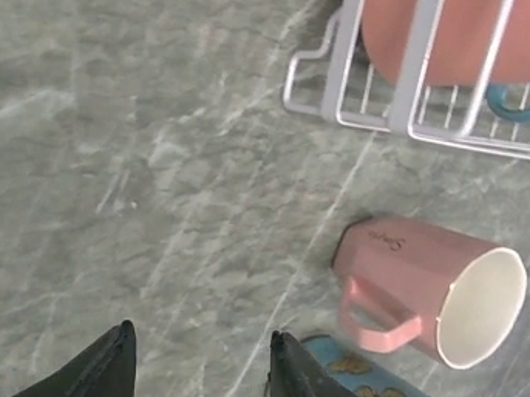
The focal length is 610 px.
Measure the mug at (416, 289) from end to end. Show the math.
Real size: about 12.3 cm
Endpoints: (335, 273), (518, 310)
Size in pixels = sqrt((518 - 335)^2 + (310 - 273)^2) = 187 px
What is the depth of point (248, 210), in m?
0.395
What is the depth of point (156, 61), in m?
0.329
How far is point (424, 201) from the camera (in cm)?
48.5
